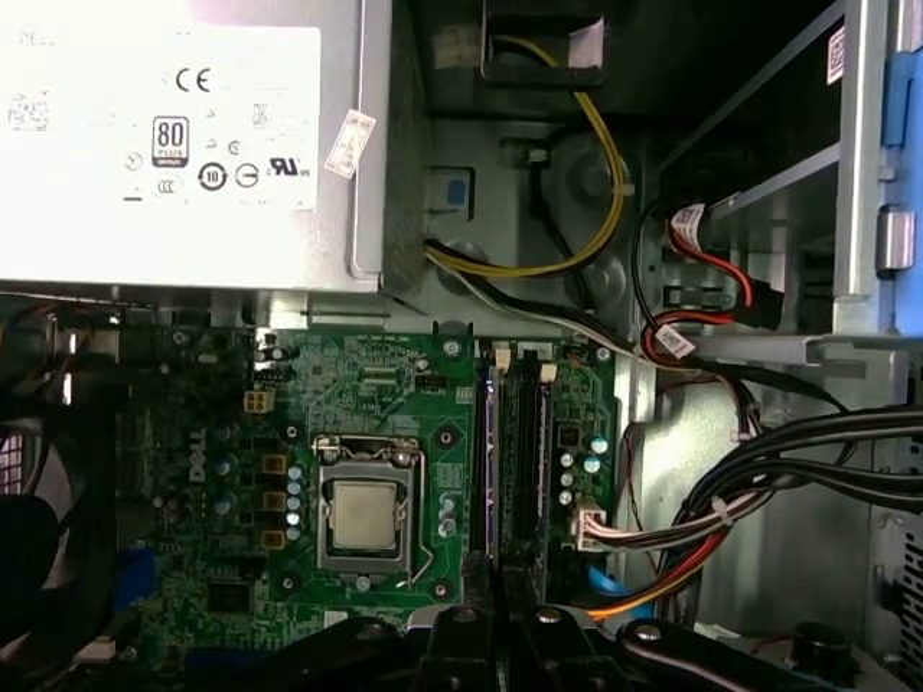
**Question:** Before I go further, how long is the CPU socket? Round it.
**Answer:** 0.07 m

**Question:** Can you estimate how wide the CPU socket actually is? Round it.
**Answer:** 0.05 m

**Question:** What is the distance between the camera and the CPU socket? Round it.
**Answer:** 0.27 m

